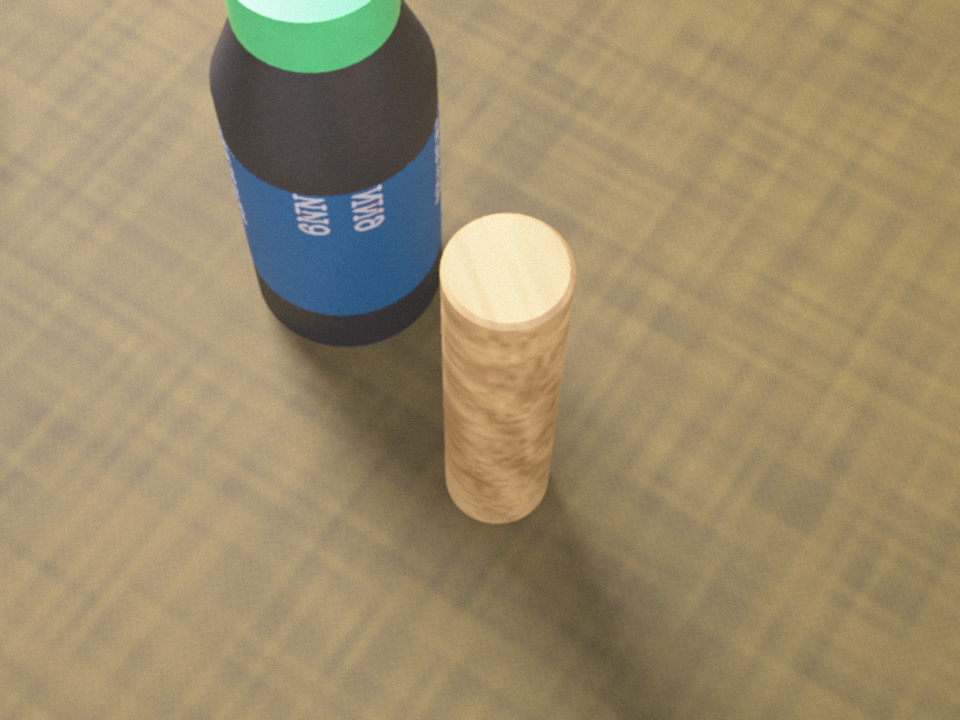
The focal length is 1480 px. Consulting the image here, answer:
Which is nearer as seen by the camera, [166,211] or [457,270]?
[457,270]

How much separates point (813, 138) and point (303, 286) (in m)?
0.132

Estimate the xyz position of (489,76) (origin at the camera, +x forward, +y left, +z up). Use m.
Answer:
(0.363, -0.002, 0.069)

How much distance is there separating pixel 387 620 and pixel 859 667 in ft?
0.313

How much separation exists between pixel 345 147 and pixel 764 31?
0.489ft

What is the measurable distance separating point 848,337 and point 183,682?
0.530ft

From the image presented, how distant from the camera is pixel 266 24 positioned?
242mm

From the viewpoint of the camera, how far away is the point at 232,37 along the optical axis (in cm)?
25.9

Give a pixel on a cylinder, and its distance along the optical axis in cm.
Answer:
(503, 361), 24.2 cm

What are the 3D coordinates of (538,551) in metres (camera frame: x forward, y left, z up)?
(0.308, -0.012, -0.040)

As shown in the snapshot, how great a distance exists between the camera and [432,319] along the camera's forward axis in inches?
13.08

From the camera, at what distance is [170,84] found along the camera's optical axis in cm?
36.0

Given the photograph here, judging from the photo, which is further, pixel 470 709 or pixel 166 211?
pixel 166 211

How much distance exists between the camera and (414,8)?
0.372 m

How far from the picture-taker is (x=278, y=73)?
0.832 feet

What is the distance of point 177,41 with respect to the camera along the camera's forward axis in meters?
0.366

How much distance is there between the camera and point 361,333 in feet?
1.062

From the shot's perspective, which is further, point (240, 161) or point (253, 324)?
point (253, 324)
